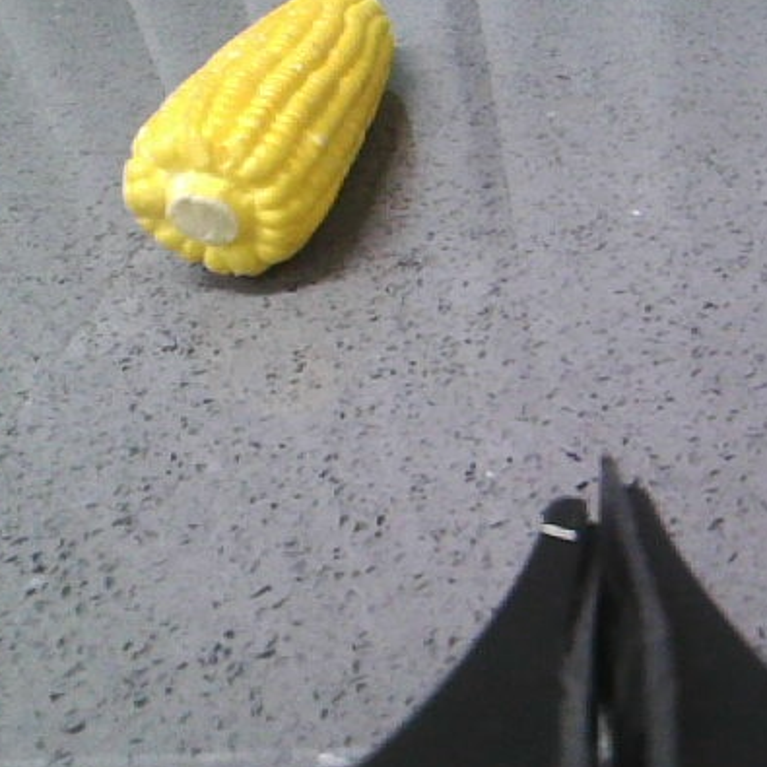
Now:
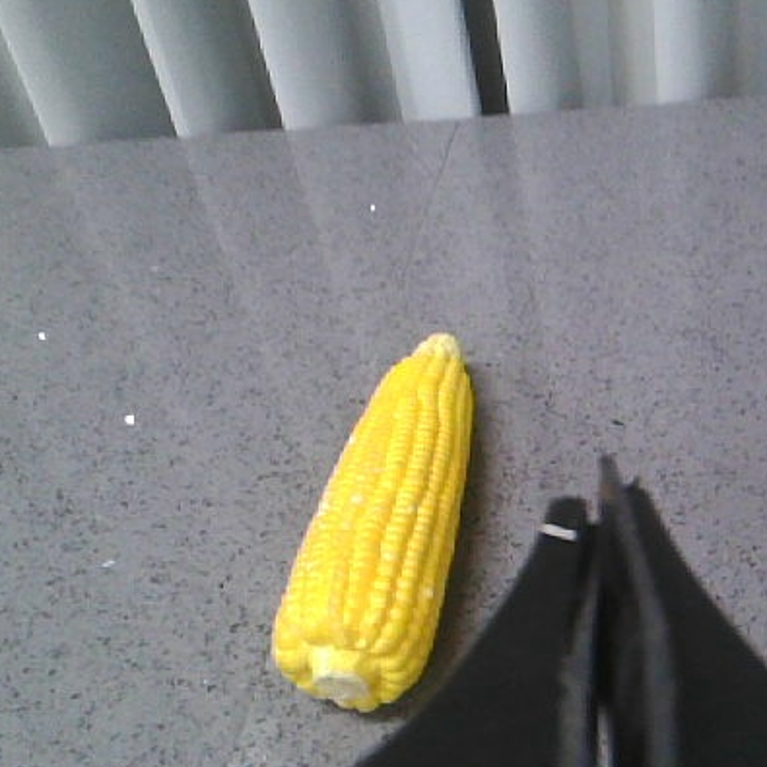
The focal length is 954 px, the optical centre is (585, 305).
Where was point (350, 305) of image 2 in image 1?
hidden
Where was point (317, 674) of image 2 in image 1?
[172, 200]
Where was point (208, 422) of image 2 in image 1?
[96, 98]
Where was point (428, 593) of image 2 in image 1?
[316, 140]
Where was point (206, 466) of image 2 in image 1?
[87, 127]
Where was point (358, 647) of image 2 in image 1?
[223, 170]
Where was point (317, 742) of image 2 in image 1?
[183, 313]
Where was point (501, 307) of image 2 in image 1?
[438, 9]
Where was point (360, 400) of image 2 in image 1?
hidden
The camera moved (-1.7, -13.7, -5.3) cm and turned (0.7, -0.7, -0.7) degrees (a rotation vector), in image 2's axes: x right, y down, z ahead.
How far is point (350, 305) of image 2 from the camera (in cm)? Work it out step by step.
In image 1: hidden, so can't triangulate
Depth ≈ 52.1 cm
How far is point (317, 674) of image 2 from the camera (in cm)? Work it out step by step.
In image 1: (172, 200)
Lens distortion: small
Corrected for the turn = (172, 200) rotated by (-0.7, 0.7, 0.7) degrees = (188, 207)
Disparity in y = 207 − 674 = -467 px
Pixels from centre = 207 − 305 = -98 px
Depth = (focal length × move down − pixels from centre × move ahead) ÷ disparity = (954 × (-13.7) − (-98) × (-5.3)) ÷ (-467) = (-13069.8 − 519.4) ÷ (-467) = -13589.2 ÷ (-467) = 29.1 cm
